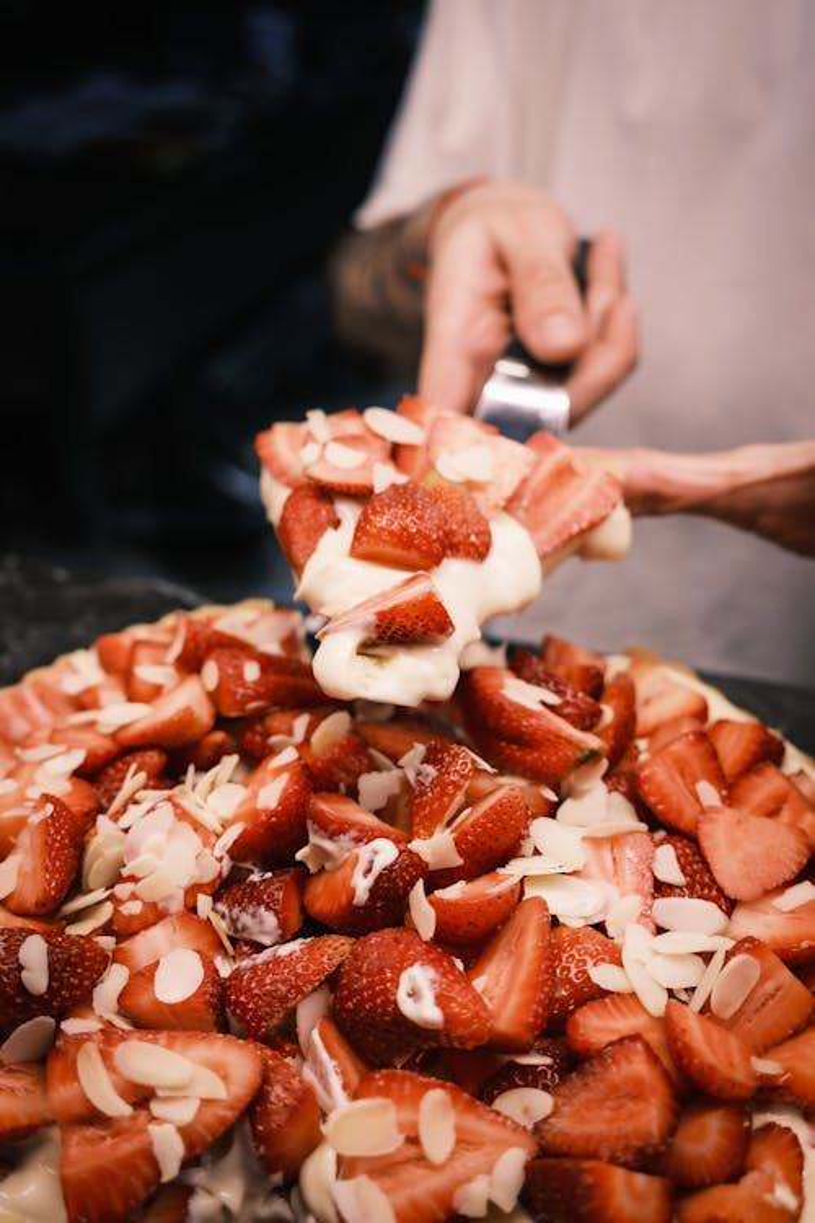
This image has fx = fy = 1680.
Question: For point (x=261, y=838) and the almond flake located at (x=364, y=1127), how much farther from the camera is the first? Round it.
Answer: ~2 in.

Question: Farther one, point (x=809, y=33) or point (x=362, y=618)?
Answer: Point (x=809, y=33).

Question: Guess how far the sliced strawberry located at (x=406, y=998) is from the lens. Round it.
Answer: ~14 in.

